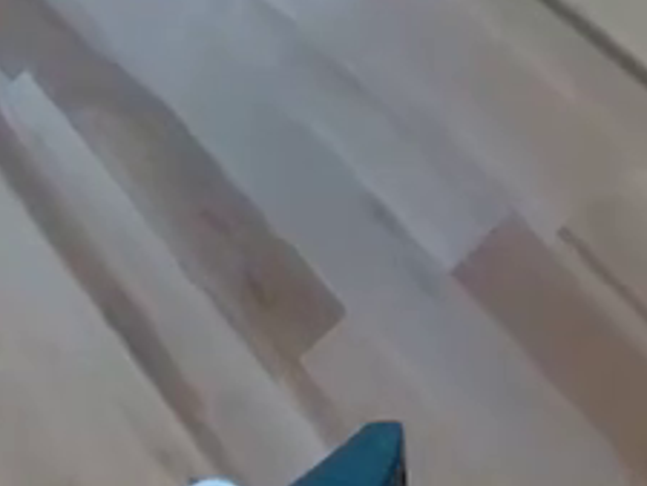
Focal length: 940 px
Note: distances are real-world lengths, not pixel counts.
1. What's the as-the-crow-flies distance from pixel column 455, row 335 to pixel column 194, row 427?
12.4 cm
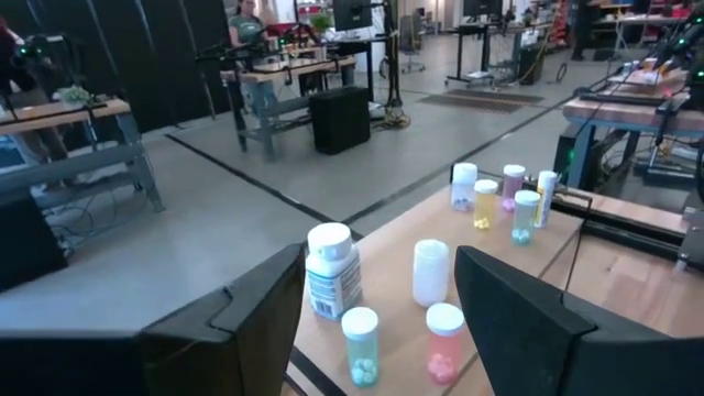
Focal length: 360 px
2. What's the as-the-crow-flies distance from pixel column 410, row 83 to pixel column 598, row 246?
568.7 cm
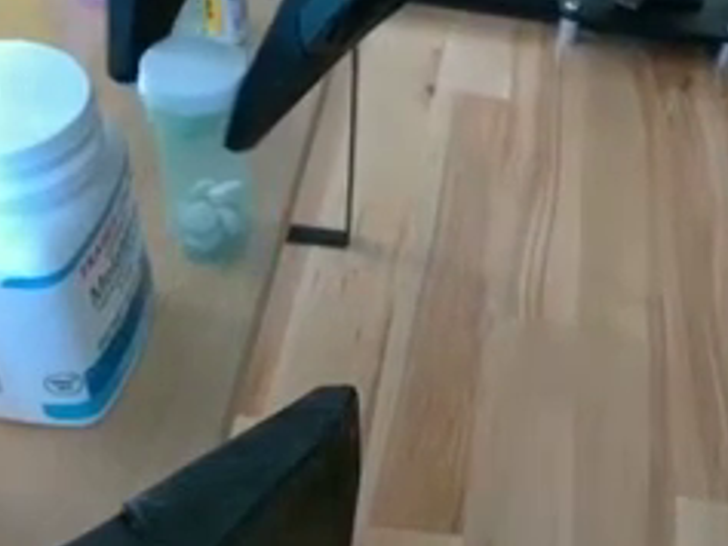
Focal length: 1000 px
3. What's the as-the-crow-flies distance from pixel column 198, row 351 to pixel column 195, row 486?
19.5 cm
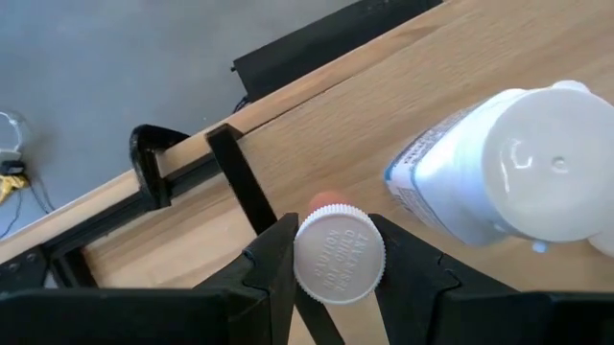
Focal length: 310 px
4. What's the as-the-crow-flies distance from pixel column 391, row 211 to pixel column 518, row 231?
8.3 cm
